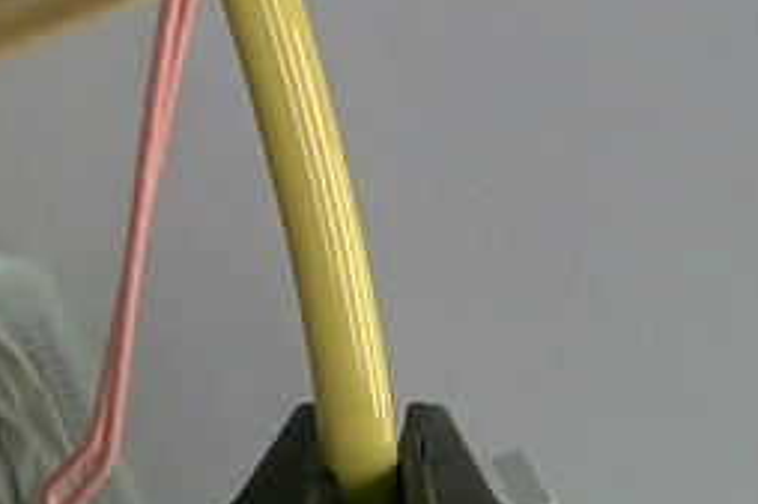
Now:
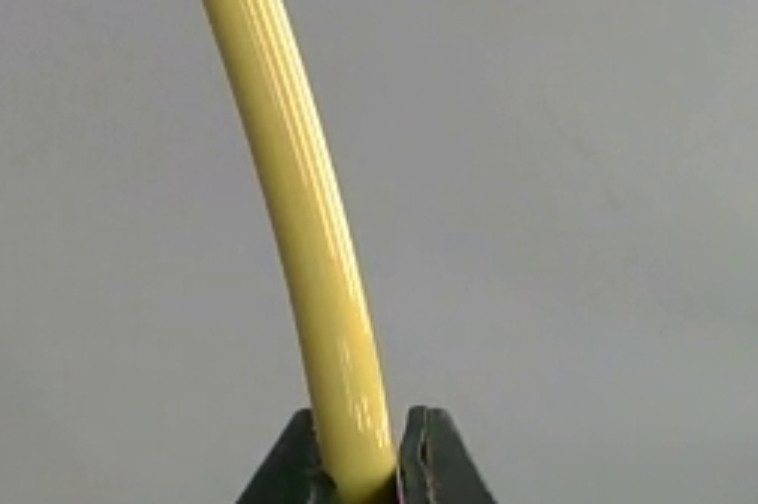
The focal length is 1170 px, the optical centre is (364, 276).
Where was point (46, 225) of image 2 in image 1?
[448, 372]
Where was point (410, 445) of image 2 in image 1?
on the gripper
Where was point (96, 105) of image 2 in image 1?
[526, 270]
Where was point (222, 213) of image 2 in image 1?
[625, 404]
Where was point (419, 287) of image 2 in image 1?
out of view
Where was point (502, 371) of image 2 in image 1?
out of view
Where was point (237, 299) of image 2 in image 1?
[618, 492]
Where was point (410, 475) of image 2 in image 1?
on the gripper
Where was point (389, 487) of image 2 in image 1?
on the gripper
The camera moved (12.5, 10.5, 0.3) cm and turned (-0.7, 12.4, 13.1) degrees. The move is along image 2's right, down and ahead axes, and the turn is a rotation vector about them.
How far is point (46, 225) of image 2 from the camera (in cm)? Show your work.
Same point in image 1: (448, 372)
Lens distortion: small
Corrected for the turn = (448, 372) rotated by (0.7, -12.4, -13.1) degrees = (214, 366)
Disparity in x = 214 - 46 = 168 px
Pixels from centre = 214 - 364 = -150 px
Depth = (focal length × move right - pixels from centre × move ahead) / disparity = (1170 × 12.5 - (-150) × 0.3) / 168 = (14625 - (-45)) / 168 = 14670 / 168 = 87.3 cm
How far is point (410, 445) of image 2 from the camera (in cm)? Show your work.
Same point in image 1: it moves with the camera, so can't triangulate
Depth by eye ≈ 12.6 cm
